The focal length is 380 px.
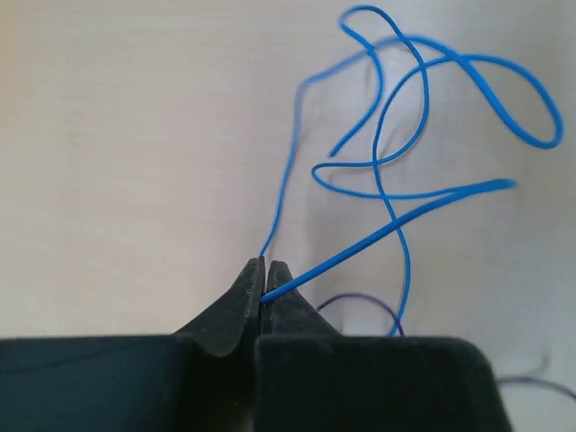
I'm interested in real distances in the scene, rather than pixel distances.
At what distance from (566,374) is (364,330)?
8.7 centimetres

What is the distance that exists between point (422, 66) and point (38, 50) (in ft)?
0.803

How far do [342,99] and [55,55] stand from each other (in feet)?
0.644

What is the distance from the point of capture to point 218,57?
0.207m

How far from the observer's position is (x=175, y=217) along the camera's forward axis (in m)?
0.222

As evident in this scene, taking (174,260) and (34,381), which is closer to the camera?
(34,381)

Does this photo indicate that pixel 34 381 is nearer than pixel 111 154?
Yes

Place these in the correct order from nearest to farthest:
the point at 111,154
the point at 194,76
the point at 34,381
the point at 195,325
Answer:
1. the point at 34,381
2. the point at 195,325
3. the point at 194,76
4. the point at 111,154

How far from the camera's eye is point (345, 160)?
187 mm

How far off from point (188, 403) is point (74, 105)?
25.6 cm

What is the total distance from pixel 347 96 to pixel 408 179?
0.050 metres

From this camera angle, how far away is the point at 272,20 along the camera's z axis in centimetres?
19.5

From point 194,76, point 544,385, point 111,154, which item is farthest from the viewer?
point 111,154

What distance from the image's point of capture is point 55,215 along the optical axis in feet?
0.833

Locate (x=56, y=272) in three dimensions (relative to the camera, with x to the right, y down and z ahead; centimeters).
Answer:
(-16.2, 3.9, 25.7)

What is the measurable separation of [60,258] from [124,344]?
26.3 centimetres

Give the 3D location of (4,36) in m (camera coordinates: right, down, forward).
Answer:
(-0.197, -0.125, 0.260)

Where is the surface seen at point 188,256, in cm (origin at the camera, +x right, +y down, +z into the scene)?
(-5.9, 2.4, 22.0)

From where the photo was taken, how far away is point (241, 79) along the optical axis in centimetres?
20.3

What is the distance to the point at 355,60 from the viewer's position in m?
0.183

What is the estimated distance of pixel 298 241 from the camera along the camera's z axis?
19.7 cm

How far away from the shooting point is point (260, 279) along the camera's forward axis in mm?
118

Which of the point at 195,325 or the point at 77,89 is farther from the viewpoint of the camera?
the point at 77,89
